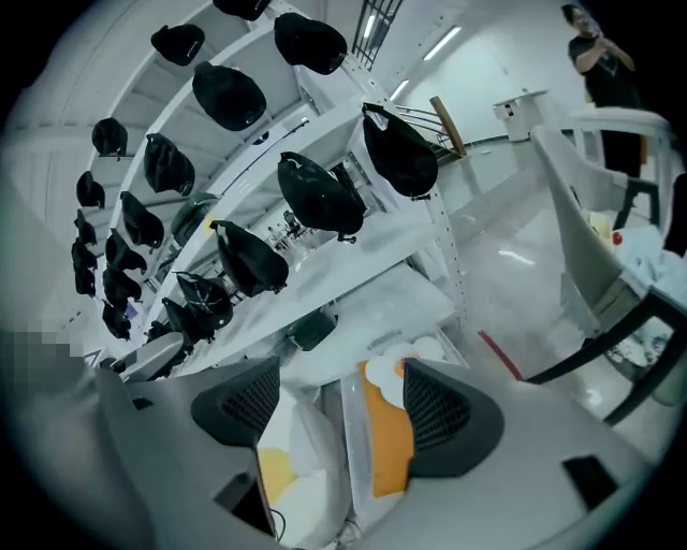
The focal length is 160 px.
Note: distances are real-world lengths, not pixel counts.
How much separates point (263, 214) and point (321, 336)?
34.09 inches

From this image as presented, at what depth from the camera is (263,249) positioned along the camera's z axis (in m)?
0.42

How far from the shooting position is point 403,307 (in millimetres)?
839

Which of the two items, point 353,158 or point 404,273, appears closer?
point 353,158

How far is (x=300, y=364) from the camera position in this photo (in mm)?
959

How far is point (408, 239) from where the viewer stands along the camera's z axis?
481 mm

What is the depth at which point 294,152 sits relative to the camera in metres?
0.33

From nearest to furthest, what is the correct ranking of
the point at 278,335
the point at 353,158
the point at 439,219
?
the point at 439,219
the point at 353,158
the point at 278,335

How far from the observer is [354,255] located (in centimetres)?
61.2

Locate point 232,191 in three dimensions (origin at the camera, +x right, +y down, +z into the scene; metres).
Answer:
(-0.289, -0.239, 0.363)

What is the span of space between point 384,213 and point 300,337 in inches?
34.89

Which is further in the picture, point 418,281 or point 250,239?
point 418,281

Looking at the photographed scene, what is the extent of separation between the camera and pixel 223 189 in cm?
88.4

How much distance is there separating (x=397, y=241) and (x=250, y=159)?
1.05m

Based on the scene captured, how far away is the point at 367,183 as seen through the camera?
884mm

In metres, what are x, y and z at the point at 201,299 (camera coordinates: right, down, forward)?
(-0.459, 0.065, 0.444)

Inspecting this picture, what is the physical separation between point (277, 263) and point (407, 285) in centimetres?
78.7

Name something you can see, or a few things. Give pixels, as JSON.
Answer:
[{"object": "orange pillow", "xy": [386, 435]}, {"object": "person", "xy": [601, 54]}, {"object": "big fried-egg pillow", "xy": [281, 475]}]
